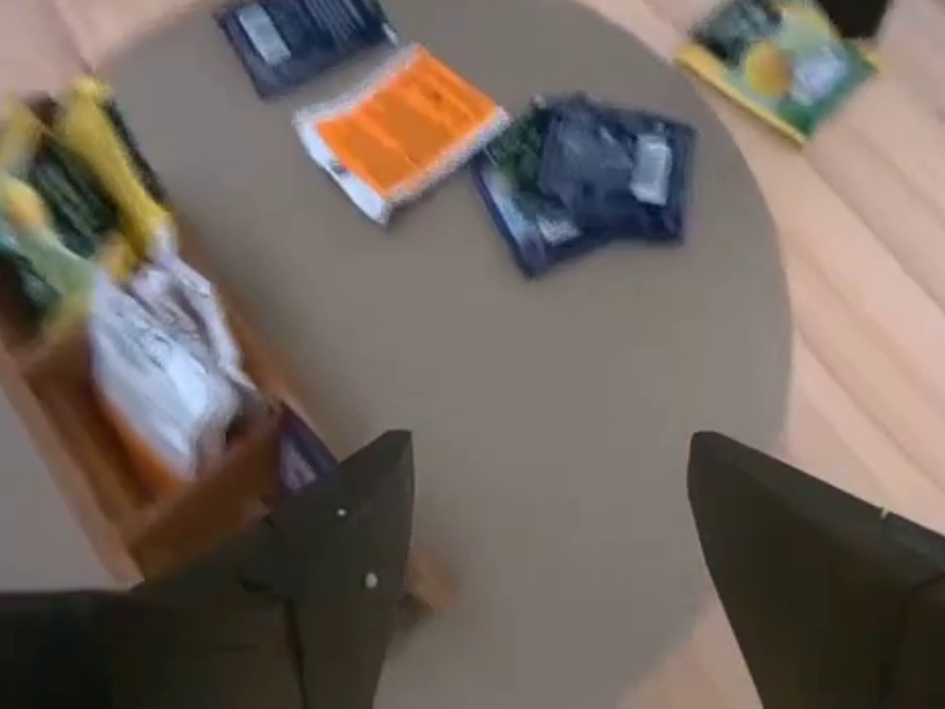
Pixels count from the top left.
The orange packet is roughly 7.9 cm across.
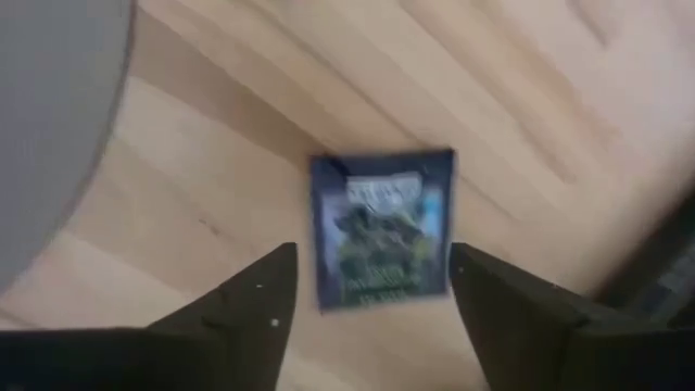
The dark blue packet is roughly 6.3 cm across.
